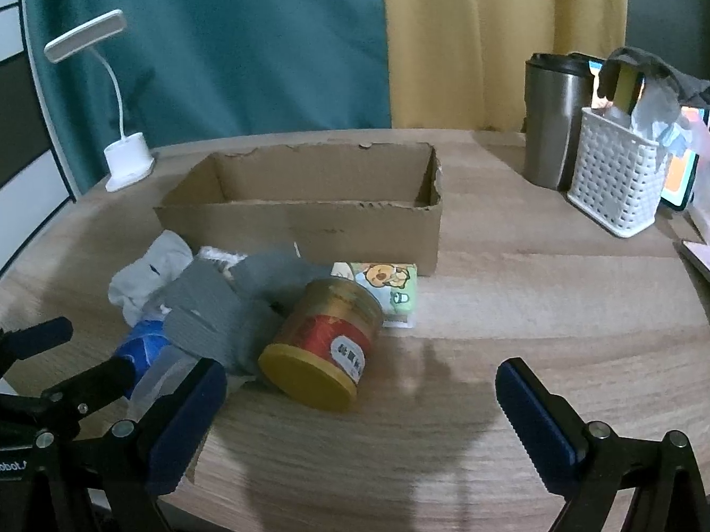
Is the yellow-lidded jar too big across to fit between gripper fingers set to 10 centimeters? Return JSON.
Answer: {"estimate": false}
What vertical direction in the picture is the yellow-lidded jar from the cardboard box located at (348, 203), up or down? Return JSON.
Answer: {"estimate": "down"}
